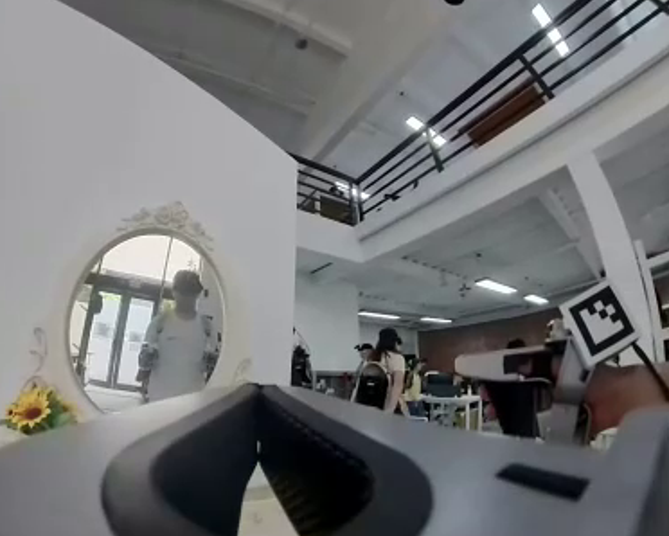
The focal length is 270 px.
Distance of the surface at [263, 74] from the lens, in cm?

421.5 centimetres, roughly.

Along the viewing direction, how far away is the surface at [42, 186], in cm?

48.1 centimetres.

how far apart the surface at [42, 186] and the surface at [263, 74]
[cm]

Estimated: 500.7 centimetres.

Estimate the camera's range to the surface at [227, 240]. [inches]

Depth: 33.9 inches.

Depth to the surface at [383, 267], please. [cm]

Roughly 380.8 centimetres from the viewpoint.

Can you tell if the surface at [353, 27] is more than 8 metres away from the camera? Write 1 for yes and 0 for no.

0

